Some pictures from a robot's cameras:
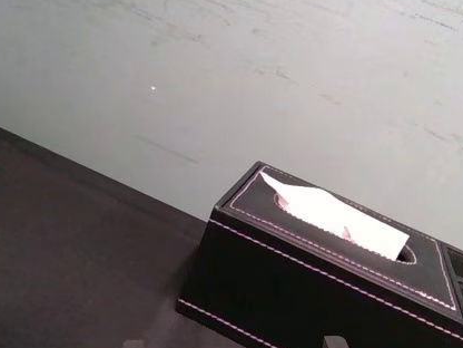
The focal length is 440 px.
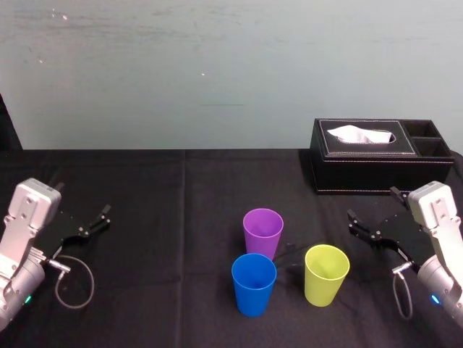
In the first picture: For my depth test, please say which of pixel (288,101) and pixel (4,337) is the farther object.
That's pixel (288,101).

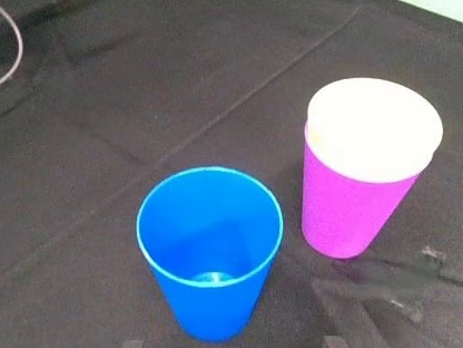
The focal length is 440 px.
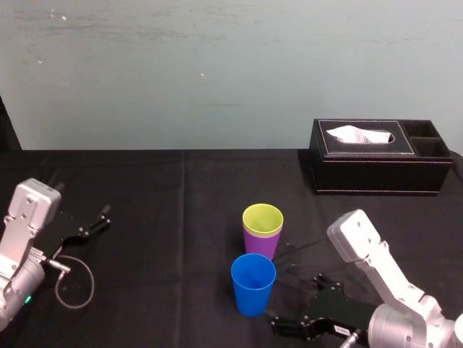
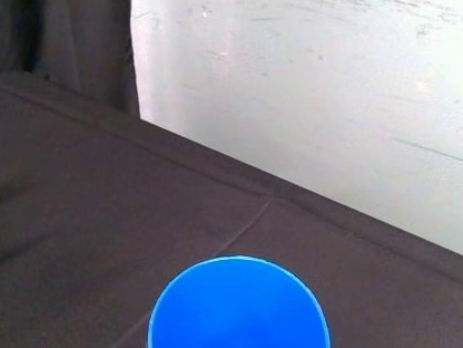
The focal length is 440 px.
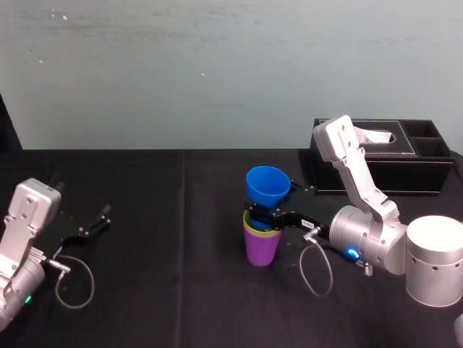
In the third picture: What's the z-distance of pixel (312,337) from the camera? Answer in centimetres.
Pixel (312,337) sits about 23.9 cm away.

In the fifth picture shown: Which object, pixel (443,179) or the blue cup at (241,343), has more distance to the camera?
Pixel (443,179) is farther.

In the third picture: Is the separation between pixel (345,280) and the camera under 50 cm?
Yes.

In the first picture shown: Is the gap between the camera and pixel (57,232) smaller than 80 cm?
Yes.

